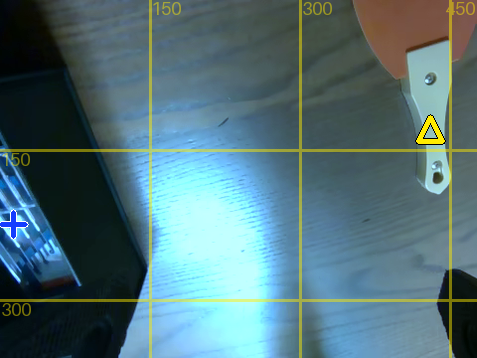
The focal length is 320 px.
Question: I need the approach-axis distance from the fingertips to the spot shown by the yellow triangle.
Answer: Roughly 18.4 cm.

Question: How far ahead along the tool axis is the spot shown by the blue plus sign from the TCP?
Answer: Roughly 13.7 cm.

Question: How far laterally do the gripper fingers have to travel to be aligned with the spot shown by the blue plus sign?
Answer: 21.0 cm to the left.

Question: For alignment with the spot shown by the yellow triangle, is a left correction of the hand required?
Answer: Nope.

